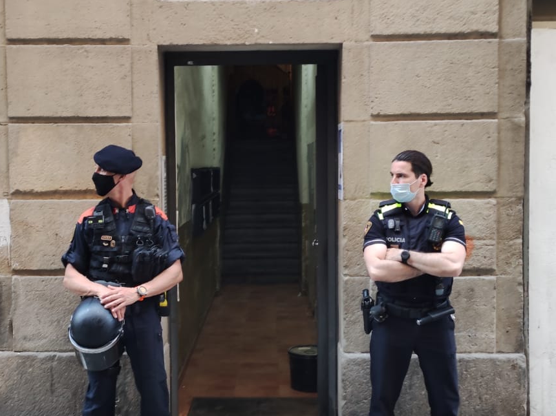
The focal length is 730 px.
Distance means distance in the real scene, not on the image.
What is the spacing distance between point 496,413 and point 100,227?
2.76 metres

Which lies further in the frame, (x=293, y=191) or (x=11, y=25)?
(x=293, y=191)

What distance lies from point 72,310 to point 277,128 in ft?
42.1

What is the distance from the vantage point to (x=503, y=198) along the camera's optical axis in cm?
474

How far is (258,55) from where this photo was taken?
5032mm

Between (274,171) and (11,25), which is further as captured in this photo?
(274,171)

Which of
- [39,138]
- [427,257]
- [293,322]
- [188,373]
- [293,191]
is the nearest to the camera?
[427,257]

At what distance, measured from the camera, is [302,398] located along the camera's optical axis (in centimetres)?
604

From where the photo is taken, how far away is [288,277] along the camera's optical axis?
11699 millimetres

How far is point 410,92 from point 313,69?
1.52 metres

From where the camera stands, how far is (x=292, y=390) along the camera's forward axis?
6.21 meters

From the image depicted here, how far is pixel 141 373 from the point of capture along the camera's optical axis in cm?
438

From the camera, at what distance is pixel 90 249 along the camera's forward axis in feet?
14.2

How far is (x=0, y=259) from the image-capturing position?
4.79 meters

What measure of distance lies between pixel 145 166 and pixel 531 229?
8.34 ft

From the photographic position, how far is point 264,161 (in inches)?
630

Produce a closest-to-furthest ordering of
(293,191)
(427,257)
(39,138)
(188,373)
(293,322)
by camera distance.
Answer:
(427,257) < (39,138) < (188,373) < (293,322) < (293,191)

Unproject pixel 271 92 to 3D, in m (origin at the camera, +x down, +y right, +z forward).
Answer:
(-2.84, -0.17, 18.02)

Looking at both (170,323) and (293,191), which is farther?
(293,191)

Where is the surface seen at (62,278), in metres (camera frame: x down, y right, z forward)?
(0.46, -1.42, 4.77)

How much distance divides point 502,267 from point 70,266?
2714 millimetres

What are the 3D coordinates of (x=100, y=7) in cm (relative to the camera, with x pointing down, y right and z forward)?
(-129, -114, 466)

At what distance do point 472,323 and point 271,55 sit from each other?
7.28ft
